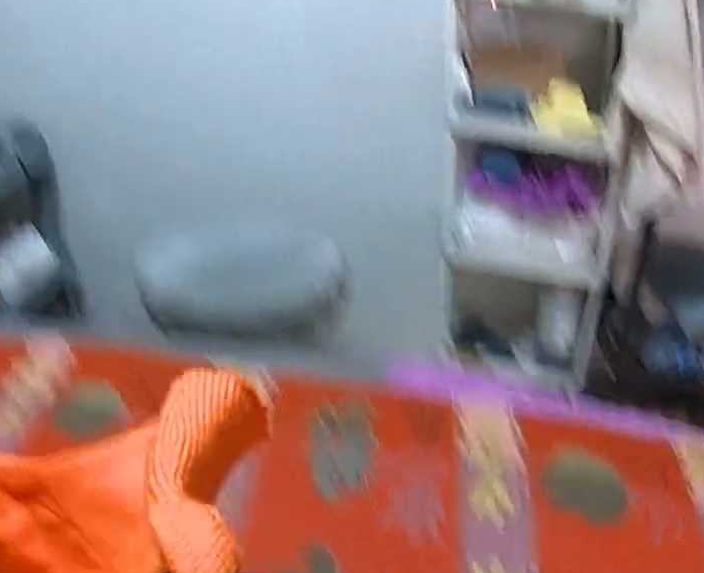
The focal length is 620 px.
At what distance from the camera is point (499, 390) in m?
0.604

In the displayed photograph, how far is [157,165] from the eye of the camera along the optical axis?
1.339 meters

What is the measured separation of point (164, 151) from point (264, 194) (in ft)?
0.797

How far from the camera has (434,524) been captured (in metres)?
0.450

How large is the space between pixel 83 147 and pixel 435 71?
0.798 metres

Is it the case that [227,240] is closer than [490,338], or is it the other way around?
[227,240]

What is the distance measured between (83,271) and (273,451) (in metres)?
1.159

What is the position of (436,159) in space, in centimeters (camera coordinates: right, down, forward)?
(17.9, -26.3, 125.0)

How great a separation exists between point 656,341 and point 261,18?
96.7cm

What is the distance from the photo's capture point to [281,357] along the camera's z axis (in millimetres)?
636

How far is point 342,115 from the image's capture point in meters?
1.242

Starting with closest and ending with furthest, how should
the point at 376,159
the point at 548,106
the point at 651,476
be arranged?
1. the point at 651,476
2. the point at 548,106
3. the point at 376,159

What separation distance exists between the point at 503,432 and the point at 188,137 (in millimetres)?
1008

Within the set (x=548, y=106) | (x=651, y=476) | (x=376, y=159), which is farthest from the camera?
(x=376, y=159)

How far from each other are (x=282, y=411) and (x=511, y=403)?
22.0 centimetres

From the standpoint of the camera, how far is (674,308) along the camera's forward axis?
1059mm

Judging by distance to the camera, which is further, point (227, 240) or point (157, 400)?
point (227, 240)

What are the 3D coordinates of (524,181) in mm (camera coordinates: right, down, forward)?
(314, -198, 1083)

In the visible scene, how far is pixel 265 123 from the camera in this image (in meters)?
1.268

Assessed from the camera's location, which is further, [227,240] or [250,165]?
[250,165]

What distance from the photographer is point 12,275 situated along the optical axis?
1.204 meters

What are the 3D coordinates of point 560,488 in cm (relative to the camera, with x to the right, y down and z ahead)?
(18.3, 15.9, 48.9)

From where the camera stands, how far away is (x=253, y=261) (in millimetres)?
1006
